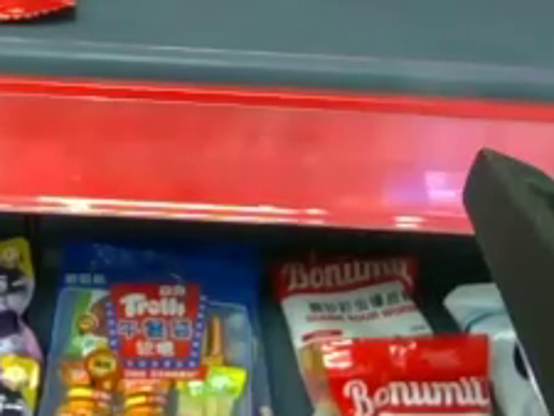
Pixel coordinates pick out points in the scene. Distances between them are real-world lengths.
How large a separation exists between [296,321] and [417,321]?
3.20 inches

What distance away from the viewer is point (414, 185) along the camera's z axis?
0.221 meters

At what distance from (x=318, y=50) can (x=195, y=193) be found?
4.9 centimetres

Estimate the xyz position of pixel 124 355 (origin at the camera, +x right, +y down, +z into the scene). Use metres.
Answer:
(-0.099, 0.097, 0.517)

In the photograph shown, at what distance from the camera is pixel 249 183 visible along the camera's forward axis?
21.3 cm

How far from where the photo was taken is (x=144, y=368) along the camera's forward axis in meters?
0.514

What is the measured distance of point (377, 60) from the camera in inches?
8.62

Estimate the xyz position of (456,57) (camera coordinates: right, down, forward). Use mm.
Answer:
(45, -39, 227)

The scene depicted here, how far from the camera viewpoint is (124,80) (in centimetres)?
20.3

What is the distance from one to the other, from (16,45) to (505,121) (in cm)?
12.6

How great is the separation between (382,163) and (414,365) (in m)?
0.366

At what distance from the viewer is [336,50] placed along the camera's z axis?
0.220 metres

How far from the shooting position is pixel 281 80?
0.210 m

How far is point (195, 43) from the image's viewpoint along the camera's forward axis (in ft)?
0.699

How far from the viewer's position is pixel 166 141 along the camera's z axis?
0.676 feet

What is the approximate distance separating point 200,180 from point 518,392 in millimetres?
415

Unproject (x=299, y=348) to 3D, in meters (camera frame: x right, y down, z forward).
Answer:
(0.012, 0.097, 0.573)

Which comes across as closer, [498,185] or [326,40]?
[498,185]
